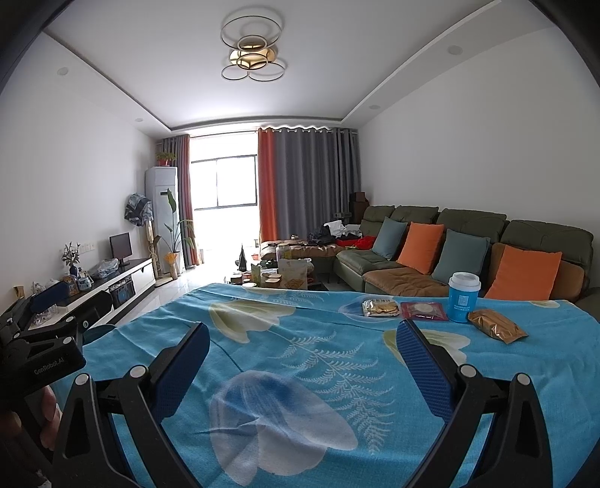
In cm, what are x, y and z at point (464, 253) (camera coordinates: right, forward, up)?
(105.3, 124.0, 4.2)

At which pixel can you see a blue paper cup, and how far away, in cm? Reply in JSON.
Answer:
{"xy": [464, 297], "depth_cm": 29.8}

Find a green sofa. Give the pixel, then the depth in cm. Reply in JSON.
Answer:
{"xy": [470, 229], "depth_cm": 134.1}

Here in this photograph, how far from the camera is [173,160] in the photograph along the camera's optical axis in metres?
3.04

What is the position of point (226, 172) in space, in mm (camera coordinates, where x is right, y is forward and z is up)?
(-1310, 3618, 1516)

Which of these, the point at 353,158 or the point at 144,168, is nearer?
the point at 144,168

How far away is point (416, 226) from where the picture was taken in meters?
1.78

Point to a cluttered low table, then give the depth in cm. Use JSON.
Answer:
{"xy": [284, 274], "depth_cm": 122.9}

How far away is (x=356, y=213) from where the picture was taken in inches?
137.93

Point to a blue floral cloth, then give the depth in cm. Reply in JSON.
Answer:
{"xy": [337, 360], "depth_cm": 25.8}

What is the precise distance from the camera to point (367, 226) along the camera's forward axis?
2867 millimetres

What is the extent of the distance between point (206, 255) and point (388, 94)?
377.1 centimetres

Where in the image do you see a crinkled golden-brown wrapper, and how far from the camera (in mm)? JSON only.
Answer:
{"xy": [495, 326], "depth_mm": 245}

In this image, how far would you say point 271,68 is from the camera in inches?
66.82

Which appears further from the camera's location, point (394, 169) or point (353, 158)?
point (353, 158)

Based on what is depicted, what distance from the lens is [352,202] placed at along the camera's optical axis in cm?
359.7

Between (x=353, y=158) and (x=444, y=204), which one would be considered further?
(x=353, y=158)

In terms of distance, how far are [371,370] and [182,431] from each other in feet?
0.69

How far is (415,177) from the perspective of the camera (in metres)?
2.26

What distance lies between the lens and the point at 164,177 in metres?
2.87

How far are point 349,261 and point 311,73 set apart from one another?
2064mm

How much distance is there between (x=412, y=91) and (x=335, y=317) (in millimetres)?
2863

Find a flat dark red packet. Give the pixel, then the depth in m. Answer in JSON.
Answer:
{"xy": [423, 311], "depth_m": 0.354}
